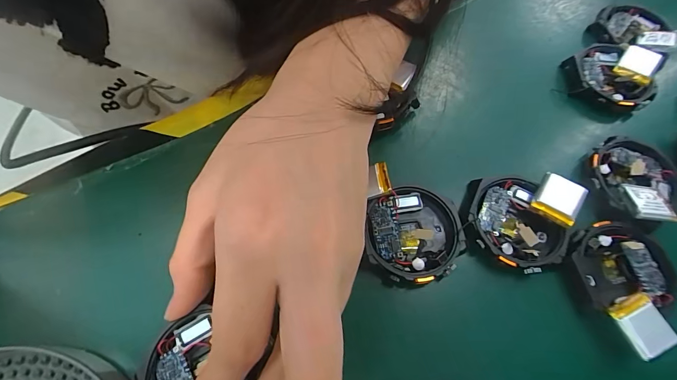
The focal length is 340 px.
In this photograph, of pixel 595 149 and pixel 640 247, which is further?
pixel 595 149

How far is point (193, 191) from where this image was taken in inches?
5.65

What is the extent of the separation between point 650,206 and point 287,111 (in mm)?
192

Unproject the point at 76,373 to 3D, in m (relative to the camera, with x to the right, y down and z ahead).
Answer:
(-0.106, 0.074, 0.139)

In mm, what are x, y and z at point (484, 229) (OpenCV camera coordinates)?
(74, 20, 173)

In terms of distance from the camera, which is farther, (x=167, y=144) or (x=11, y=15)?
(x=167, y=144)

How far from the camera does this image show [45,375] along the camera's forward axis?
0.14 m

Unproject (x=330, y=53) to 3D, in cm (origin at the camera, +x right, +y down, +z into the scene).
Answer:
(-0.3, -6.1, 15.3)

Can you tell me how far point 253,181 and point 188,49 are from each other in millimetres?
110

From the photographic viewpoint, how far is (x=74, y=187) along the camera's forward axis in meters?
0.18

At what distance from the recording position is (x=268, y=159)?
119mm

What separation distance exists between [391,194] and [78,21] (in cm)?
15.6

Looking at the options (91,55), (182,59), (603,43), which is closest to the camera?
(91,55)

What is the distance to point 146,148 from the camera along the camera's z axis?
0.19 metres

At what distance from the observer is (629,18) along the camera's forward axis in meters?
0.24

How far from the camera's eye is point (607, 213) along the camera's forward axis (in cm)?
18.3

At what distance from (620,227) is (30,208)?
0.30m

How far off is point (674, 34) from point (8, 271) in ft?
1.32

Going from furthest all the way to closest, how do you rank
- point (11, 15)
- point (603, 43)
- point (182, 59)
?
1. point (603, 43)
2. point (182, 59)
3. point (11, 15)

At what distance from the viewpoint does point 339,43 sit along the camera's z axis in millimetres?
156

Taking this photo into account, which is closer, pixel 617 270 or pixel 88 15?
pixel 88 15

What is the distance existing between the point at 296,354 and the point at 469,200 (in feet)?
0.41

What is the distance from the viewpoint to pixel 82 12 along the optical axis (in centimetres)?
13.9
